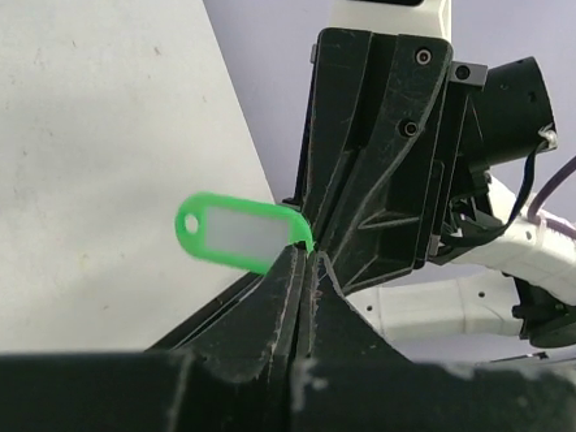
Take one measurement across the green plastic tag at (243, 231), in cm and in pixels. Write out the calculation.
Real size ≈ 2.0 cm
Endpoints: (236, 266), (251, 200)
Size in the image = sqrt((251 - 236)^2 + (266 - 200)^2) = 68 px
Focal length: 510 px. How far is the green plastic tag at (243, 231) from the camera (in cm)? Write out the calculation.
Distance from the camera = focal length * real size / size in the image = 510 * 2.0 / 68 = 15.0 cm
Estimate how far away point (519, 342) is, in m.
0.827
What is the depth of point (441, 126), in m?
0.235
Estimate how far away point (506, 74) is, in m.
0.291
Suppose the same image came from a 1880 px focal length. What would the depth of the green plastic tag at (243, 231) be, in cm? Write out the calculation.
Distance from the camera = focal length * real size / size in the image = 1880 * 2.0 / 68 = 55.3 cm
